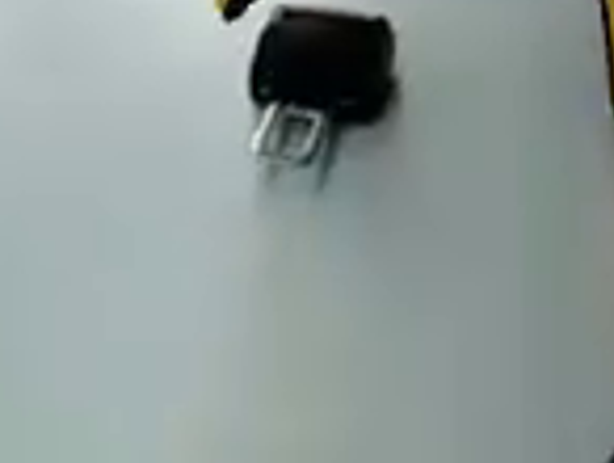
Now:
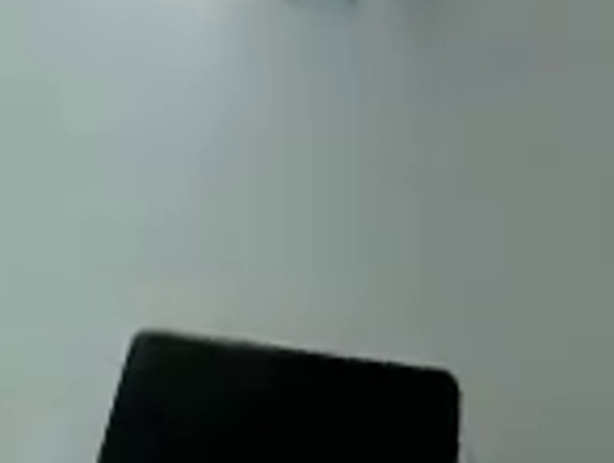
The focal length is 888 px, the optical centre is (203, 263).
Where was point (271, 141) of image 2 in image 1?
[236, 325]
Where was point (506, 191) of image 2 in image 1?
[420, 368]
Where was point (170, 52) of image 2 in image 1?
[164, 244]
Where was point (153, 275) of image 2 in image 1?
[136, 435]
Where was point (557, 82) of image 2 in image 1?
[482, 267]
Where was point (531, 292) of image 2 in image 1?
[426, 454]
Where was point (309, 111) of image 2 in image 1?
[269, 299]
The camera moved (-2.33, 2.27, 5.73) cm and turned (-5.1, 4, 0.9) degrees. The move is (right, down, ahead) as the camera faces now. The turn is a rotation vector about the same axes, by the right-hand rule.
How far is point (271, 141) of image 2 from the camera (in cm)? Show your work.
In image 1: (236, 325)
Lens distortion: small
Without the rotation = (236, 325) rotated by (5.1, -4, -0.9) degrees = (174, 246)
Parallax in y = 246 - 141 = 105 px
Pixels from centre = 246 - 263 = -17 px
Depth = (focal length * move down - pixels from centre * move ahead) / parallax = (888 * 2.27 - (-17) * 5.73) / 105 = (2015.76 - (-97.41)) / 105 = 2113.17 / 105 = 20.1 cm
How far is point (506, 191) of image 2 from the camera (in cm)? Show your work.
In image 1: (420, 368)
Lens distortion: too large to triangulate
Depth: about 18.7 cm
